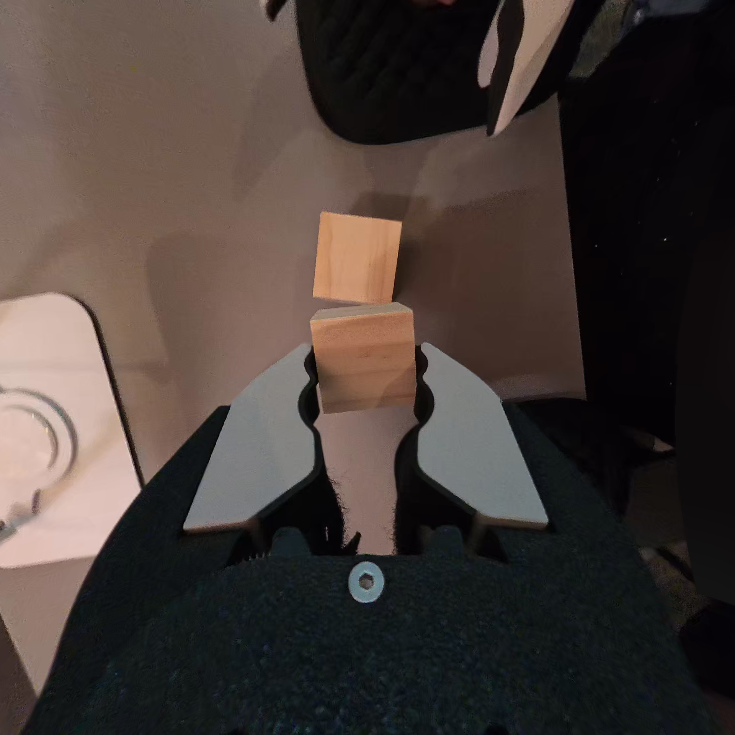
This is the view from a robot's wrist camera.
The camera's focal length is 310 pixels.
Operator: The spot at <173, 324> closer than 50 centimeters to the lens? Reply YES or NO.
Robot: YES
Operator: The spot at <489, 72> closer than 7 centimeters to the lens? Reply YES or NO.
Robot: NO
Operator: The spot at <110, 466> closer than 43 centimeters to the lens? Reply YES or NO.
Robot: YES
Operator: The spot at <7, 303> closer than 11 centimeters to the lens? Reply YES or NO.
Robot: NO
Operator: The spot at <158, 361> closer than 37 centimeters to the lens? Reply YES or NO.
Robot: YES
Operator: The spot at <459, 511> closer than 5 centimeters to the lens? Reply YES or NO.
Robot: NO
Operator: Distance from camera to the spot at <455, 374>: does it exceed 17 centimeters? Reply YES or NO.
Robot: NO
